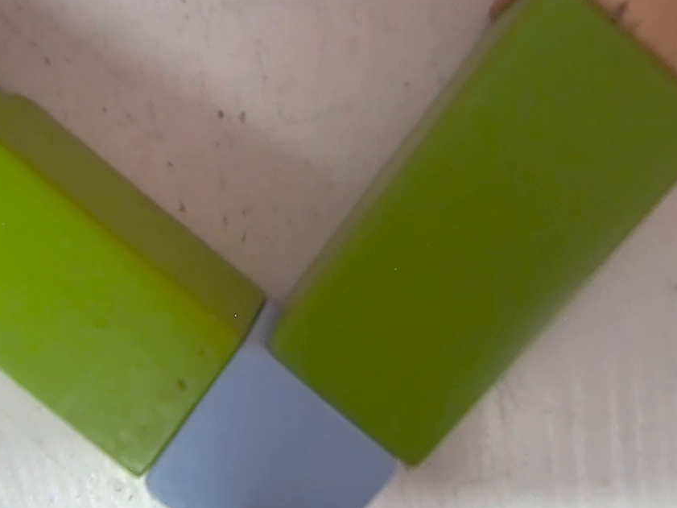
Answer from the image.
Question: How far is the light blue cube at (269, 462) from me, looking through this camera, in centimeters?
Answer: around 8.3cm

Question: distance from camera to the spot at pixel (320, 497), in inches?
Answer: around 3.3in

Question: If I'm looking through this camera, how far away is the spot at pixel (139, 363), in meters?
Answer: around 0.083m

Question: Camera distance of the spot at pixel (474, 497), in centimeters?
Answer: around 11.9cm

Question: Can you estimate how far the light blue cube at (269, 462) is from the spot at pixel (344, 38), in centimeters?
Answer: around 7.0cm

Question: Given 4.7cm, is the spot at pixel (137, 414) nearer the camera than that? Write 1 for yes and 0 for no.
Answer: 0

